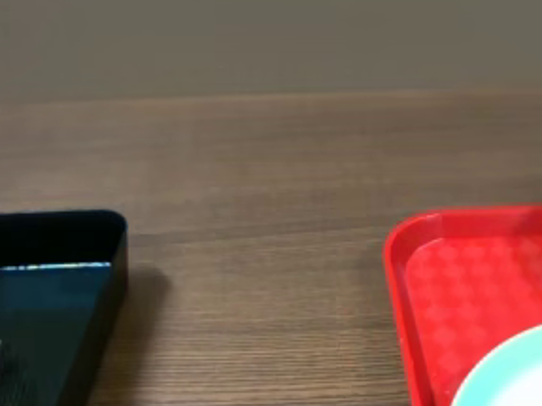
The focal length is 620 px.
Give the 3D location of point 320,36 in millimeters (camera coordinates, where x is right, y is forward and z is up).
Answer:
(48, 585, 161)

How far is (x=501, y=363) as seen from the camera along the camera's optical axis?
11.01 inches

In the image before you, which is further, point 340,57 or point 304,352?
point 340,57

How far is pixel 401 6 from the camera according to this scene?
1.845 ft

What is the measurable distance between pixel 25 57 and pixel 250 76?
218 mm

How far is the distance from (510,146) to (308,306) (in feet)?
0.823

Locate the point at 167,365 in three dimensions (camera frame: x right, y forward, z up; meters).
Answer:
(-0.053, 0.332, -0.084)

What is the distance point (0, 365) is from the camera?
94 mm

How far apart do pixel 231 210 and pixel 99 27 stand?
0.859 feet

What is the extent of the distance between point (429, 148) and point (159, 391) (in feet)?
0.983

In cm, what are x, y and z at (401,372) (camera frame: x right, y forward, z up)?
(6.7, 31.2, -8.6)

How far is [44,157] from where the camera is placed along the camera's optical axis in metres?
0.541

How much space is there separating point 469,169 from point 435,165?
2.7 cm

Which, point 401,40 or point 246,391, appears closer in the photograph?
point 246,391

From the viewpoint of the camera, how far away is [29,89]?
0.636 meters

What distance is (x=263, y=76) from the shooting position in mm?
612

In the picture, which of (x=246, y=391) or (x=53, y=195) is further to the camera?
(x=53, y=195)

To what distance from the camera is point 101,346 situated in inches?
13.10

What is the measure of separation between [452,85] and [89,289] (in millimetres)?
405

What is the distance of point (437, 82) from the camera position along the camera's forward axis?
60.4 cm

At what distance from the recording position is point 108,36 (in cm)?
59.9

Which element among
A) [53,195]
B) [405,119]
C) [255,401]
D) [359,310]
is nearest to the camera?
[255,401]

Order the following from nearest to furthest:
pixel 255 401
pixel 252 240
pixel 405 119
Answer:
pixel 255 401 < pixel 252 240 < pixel 405 119
